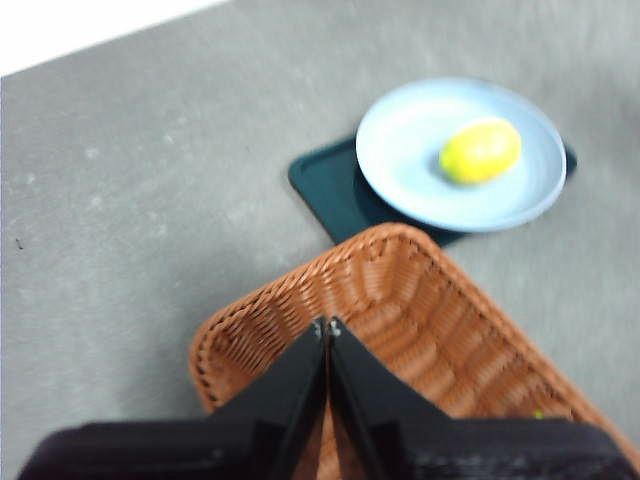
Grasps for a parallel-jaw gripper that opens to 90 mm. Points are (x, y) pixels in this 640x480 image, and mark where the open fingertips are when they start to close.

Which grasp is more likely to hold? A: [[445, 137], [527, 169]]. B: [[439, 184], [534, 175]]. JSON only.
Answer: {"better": "A", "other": "slips"}

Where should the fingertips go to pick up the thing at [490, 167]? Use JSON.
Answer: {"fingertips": [[432, 160], [523, 152]]}

